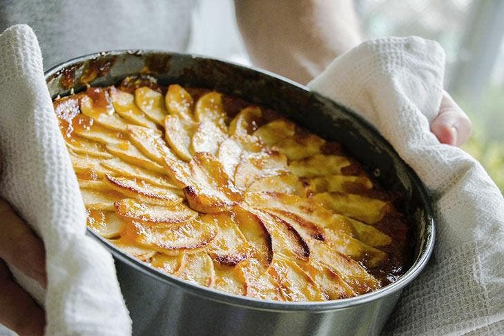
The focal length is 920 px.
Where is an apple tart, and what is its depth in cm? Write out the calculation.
Position in the image: (230, 194)
Edges: (59, 125), (407, 265)
Apparent size = √((407 - 59)² + (265 - 125)²) = 375 px
Real size ≈ 23.0 cm
Distance = focal length · real size / apparent size = 920 · 23.0 / 375 = 56.4 cm
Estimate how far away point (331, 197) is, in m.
0.591
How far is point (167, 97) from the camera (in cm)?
63.6
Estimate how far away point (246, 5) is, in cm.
76.6
